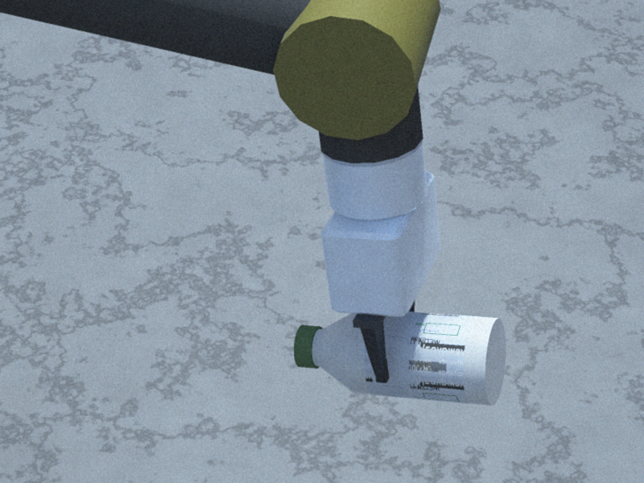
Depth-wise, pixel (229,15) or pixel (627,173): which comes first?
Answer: Pixel (229,15)
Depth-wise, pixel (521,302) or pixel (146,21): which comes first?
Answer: Pixel (146,21)
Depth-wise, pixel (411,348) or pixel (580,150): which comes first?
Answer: Pixel (411,348)
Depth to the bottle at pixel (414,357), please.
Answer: 41.1 inches
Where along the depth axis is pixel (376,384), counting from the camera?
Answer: 41.8 inches
